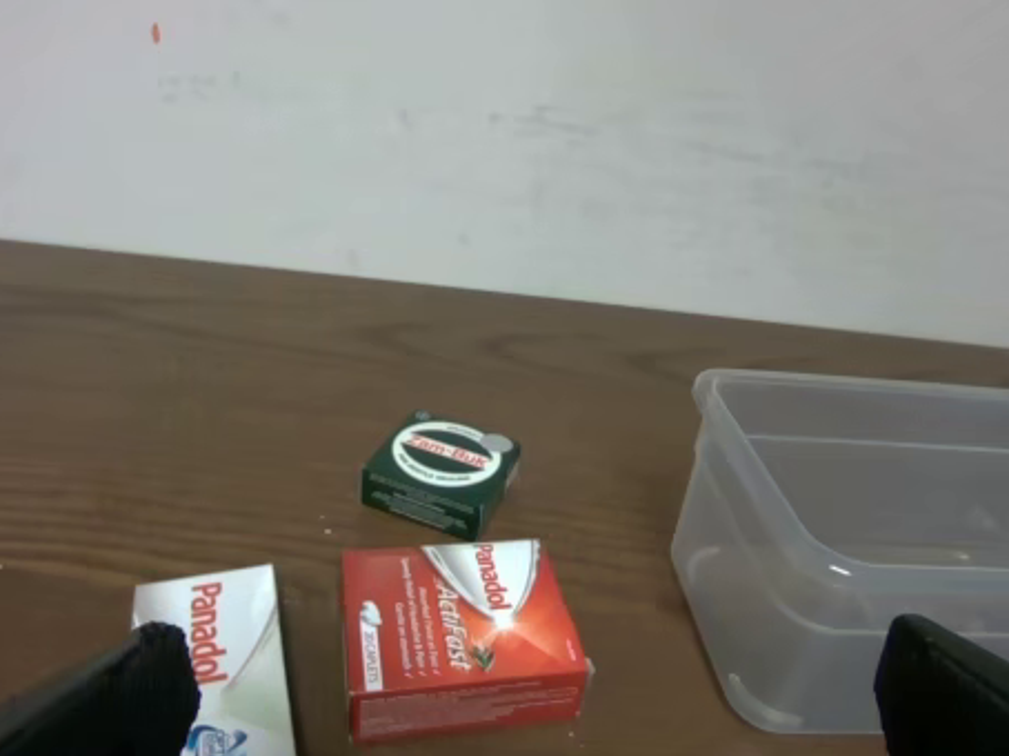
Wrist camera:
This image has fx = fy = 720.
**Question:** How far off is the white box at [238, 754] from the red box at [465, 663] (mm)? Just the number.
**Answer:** 79

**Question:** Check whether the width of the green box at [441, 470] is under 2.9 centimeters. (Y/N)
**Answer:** N

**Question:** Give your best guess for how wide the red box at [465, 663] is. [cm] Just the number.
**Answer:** 8.5

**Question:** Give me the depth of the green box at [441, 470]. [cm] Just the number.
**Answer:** 36.0

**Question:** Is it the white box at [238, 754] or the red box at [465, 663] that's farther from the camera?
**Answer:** red box

